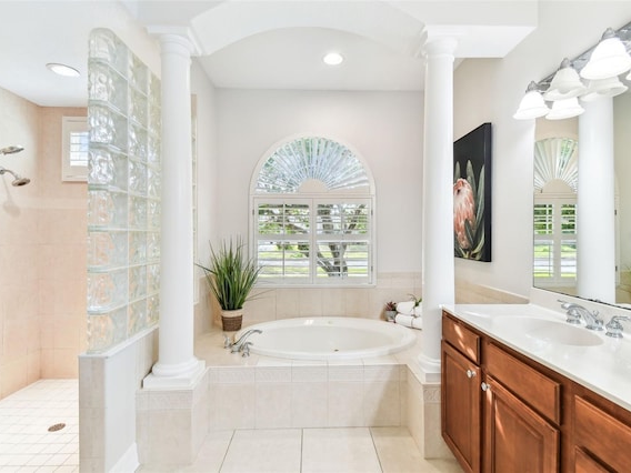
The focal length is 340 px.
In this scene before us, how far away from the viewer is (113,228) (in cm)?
173

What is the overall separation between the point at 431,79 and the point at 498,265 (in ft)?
4.35

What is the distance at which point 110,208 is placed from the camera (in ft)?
5.62

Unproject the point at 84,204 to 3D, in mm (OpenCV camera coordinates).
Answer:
(-1998, -275, 2919)

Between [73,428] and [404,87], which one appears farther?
[404,87]

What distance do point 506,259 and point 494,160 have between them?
700 mm

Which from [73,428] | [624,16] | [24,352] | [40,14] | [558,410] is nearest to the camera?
[558,410]

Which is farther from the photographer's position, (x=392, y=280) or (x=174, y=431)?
(x=392, y=280)

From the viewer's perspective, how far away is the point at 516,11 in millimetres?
1915

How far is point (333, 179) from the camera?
340 cm

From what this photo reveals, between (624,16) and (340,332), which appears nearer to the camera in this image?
(624,16)

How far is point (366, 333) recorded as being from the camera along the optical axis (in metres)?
3.05

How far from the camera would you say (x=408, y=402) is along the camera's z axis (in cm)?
220

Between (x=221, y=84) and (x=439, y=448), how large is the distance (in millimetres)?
3377

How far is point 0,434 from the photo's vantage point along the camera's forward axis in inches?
84.2

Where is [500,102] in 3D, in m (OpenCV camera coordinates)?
(1.27, -0.92, 2.35)

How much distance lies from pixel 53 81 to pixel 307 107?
2.05 metres

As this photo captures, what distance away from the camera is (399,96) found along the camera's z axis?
3.42 metres

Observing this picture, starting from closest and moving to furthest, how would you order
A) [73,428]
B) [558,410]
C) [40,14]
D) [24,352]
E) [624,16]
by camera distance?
[558,410] → [624,16] → [40,14] → [73,428] → [24,352]

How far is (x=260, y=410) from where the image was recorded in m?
2.19

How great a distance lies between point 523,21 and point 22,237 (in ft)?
12.5

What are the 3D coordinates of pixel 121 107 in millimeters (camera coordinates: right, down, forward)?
(-1029, -687, 1790)

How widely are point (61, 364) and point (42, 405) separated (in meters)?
0.47
